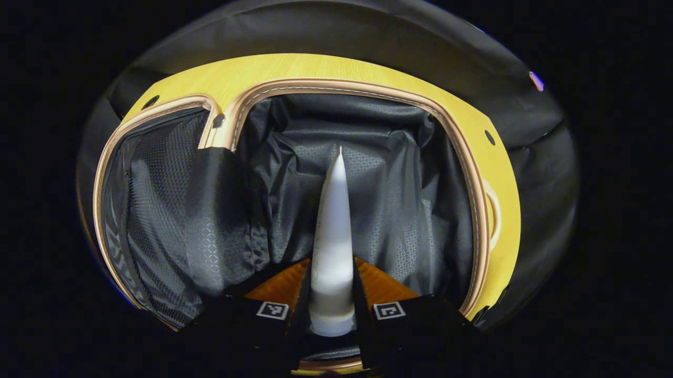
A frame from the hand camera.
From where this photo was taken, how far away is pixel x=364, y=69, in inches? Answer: 8.8 inches or so.
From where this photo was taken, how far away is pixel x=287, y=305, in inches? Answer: 2.5 inches or so.
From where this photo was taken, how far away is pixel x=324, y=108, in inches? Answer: 5.6 inches or so.
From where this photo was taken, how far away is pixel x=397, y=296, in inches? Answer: 3.0 inches or so.
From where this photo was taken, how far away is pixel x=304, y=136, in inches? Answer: 6.3 inches or so.
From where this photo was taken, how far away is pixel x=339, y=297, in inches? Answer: 3.7 inches or so.
